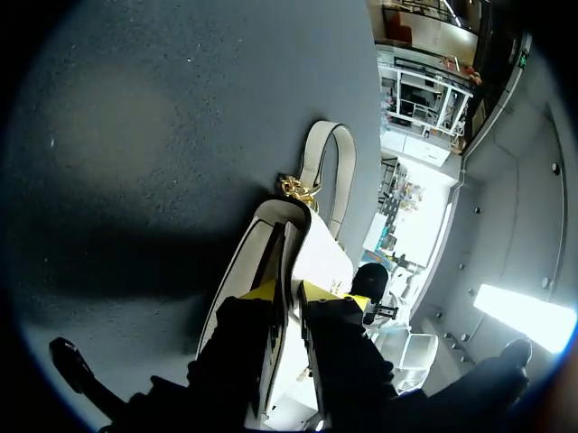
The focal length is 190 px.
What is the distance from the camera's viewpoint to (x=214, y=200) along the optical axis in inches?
3.63

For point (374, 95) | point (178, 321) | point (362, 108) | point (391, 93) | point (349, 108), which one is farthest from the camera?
point (391, 93)

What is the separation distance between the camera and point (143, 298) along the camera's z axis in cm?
6.7

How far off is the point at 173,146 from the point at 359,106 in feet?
0.85

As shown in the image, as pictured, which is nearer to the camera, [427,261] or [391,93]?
[391,93]

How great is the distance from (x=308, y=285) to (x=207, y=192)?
0.246 ft

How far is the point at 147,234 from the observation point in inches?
2.54

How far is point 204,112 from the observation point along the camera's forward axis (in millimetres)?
67

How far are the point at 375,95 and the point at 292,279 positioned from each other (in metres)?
0.37

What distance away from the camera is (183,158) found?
0.225ft

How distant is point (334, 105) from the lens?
16.4 cm

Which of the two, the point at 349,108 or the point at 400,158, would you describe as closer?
the point at 349,108

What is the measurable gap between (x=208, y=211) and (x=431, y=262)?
5933 mm

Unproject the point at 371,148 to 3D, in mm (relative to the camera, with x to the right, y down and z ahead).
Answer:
(190, -152, 393)

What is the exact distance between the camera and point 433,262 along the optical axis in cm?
412.8

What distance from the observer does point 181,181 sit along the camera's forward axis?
2.83 inches

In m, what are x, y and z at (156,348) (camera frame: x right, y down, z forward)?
(-0.086, 0.087, 0.078)

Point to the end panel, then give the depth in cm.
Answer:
(296, 290), 10.7 cm
